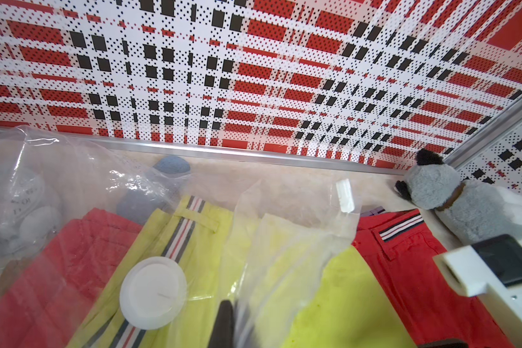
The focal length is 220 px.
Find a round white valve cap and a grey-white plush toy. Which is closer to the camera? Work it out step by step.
Round white valve cap: pixel (153, 290), depth ≈ 19.3 cm
Grey-white plush toy: pixel (479, 209), depth ≈ 45.6 cm
Comparison: 19.3 < 45.6
Closer to the camera: round white valve cap
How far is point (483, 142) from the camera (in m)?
0.596
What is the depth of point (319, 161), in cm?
59.3
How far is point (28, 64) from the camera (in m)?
0.363
